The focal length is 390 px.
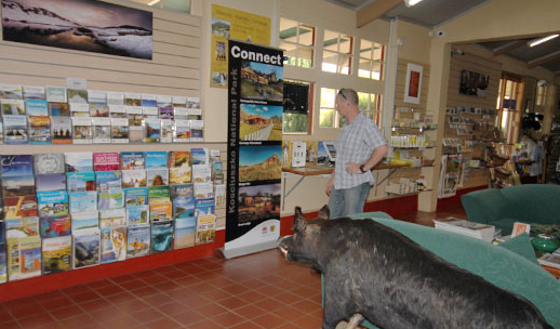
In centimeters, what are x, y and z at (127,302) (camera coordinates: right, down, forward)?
(-141, 127, 349)

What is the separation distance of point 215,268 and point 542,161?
10873 millimetres

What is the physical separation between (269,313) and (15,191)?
252cm

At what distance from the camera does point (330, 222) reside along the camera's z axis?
2210mm

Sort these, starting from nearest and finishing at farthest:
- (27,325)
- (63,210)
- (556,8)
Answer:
(27,325), (63,210), (556,8)

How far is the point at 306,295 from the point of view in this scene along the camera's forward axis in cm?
379

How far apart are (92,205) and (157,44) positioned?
1.86 metres

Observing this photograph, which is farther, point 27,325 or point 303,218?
point 27,325

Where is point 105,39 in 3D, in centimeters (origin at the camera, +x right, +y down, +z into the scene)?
(-176, -125, 389)

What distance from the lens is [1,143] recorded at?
334cm

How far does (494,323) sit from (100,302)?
10.5 ft

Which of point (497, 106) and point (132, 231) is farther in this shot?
point (497, 106)

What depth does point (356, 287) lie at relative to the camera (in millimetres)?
2027

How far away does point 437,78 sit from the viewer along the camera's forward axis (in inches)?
304

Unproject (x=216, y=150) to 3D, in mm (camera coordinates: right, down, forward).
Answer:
(-789, -163, 4798)

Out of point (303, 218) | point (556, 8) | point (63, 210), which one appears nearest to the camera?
point (303, 218)

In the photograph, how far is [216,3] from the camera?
459 centimetres

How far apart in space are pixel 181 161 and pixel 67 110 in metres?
1.28

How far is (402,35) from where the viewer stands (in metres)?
7.14

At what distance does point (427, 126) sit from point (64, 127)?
20.8 feet

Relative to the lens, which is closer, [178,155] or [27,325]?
[27,325]

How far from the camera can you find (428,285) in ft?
5.85

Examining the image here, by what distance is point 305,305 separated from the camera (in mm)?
3582
